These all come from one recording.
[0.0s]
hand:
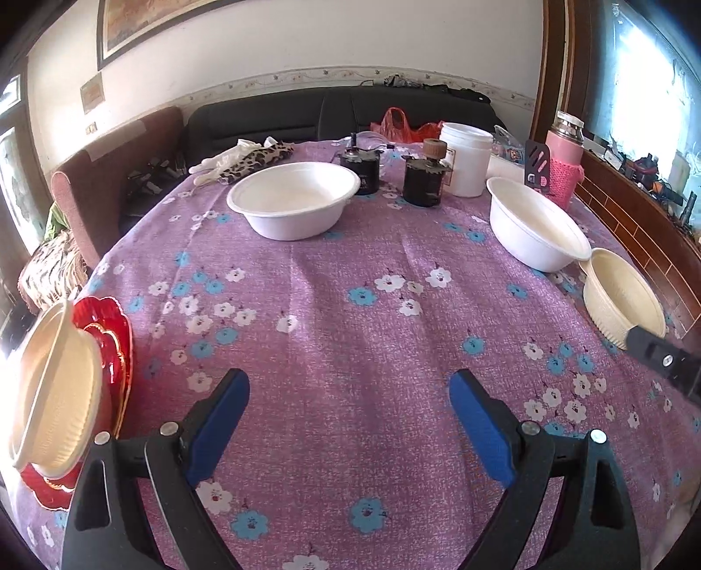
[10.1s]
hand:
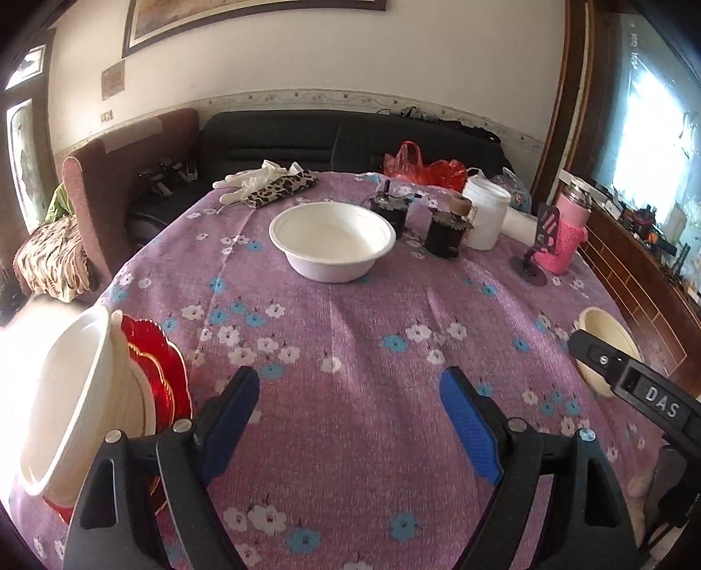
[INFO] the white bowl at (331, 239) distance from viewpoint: 37.0 cm
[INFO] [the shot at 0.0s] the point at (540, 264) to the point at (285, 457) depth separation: 9.0 cm
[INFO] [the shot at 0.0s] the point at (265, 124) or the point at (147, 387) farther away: the point at (265, 124)
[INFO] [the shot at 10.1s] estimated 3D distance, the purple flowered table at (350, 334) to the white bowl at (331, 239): 15.9 cm
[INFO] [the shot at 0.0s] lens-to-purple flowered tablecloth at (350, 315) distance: 21.9 cm
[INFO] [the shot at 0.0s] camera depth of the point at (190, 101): 117.6 cm
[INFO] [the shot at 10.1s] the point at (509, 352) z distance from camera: 26.6 cm
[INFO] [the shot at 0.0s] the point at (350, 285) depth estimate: 24.4 cm
